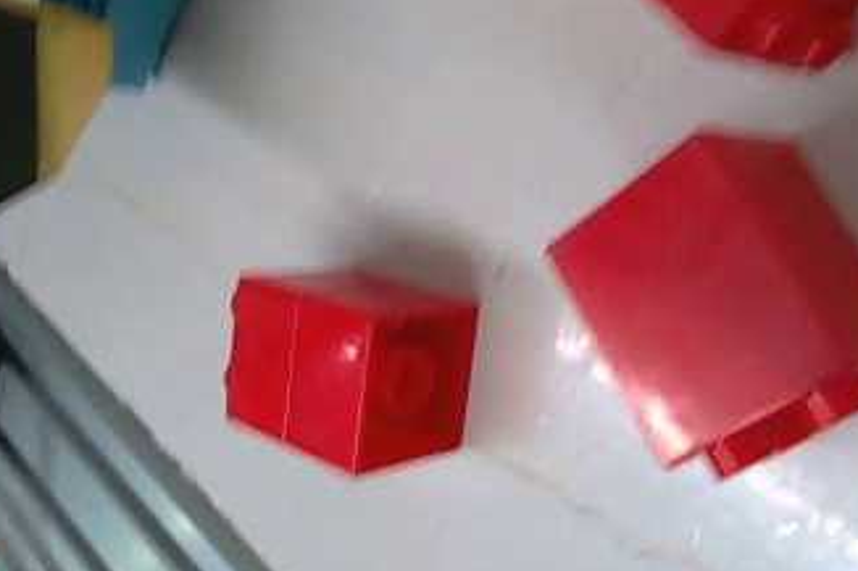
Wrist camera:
- Pushing the red lego at (740,314) leftward: does that bring it nearer the image centre?
1) no
2) yes
- 2) yes
- If this photo were flipped horizontally, which side would the red lego at (740,314) be on, left or right?
1) left
2) right
- 1) left
